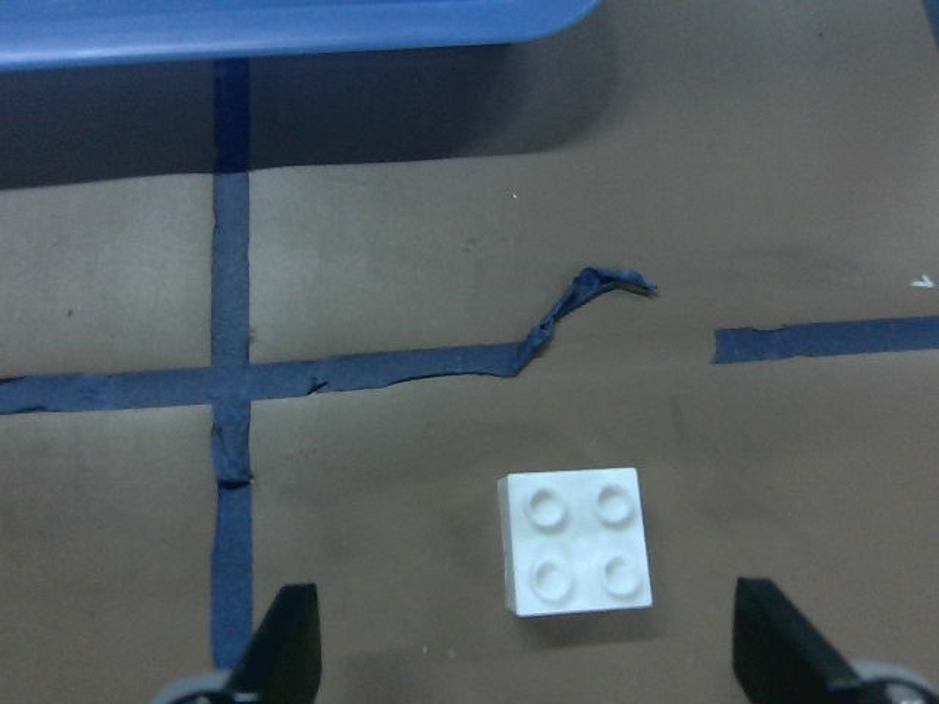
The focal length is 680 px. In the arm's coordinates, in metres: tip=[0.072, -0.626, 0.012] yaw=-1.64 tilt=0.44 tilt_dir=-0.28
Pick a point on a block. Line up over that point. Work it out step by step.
Block: at (572, 524)
Spot straight below the gripper: (522, 597)
Gap right in the picture ≈ 0.012 m
Gap up in the picture ≈ 0.017 m
Picture right, in the arm's axes = (cos(yaw), sin(yaw)) = (cos(-1.64), sin(-1.64)) = (-0.069, -0.998)
Picture up, in the arm's axes = (-sin(yaw), cos(yaw)) = (0.998, -0.069)
Move = gap right * picture right + gap up * picture up = 0.012 * (-0.069, -0.998) + 0.017 * (0.998, -0.069) = (0.016, -0.013) m
New position = tip + move = (0.072, -0.626) + (0.016, -0.013) = (0.088, -0.639) m
Distance to move = sqrt(0.016^2 + (-0.013)^2) = 0.021 m
Lined up before moving (within 0.02 m)? 0.021 >= 0.02, so no
